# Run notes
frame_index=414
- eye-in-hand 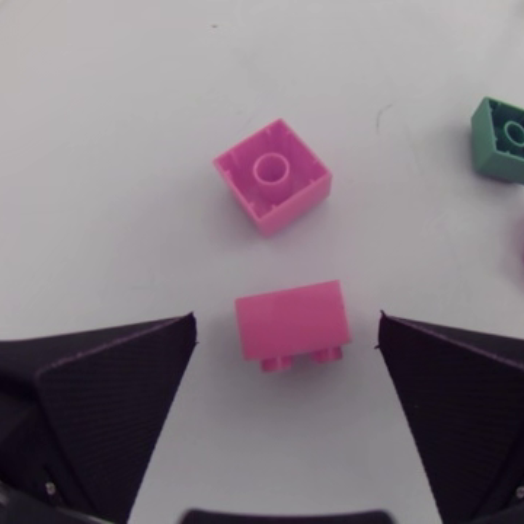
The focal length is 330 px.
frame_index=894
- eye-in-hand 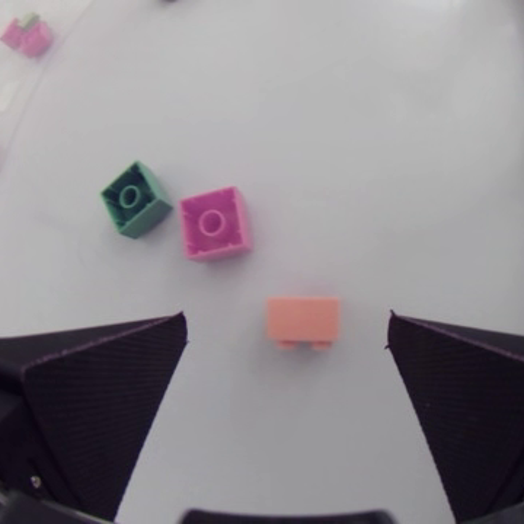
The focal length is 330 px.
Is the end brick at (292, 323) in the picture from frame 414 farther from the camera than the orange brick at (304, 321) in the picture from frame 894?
No
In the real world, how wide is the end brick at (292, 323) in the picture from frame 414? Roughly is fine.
2 cm
